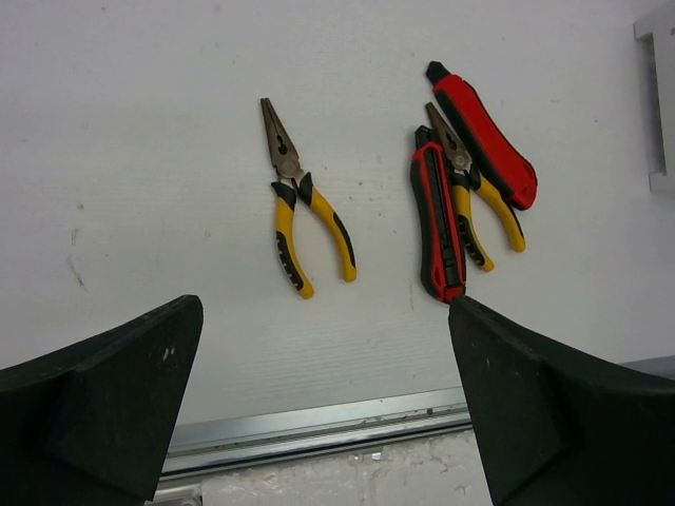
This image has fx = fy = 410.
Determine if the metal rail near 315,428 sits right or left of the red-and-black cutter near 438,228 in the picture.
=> left
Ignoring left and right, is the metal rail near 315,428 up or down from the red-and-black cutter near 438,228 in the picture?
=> down
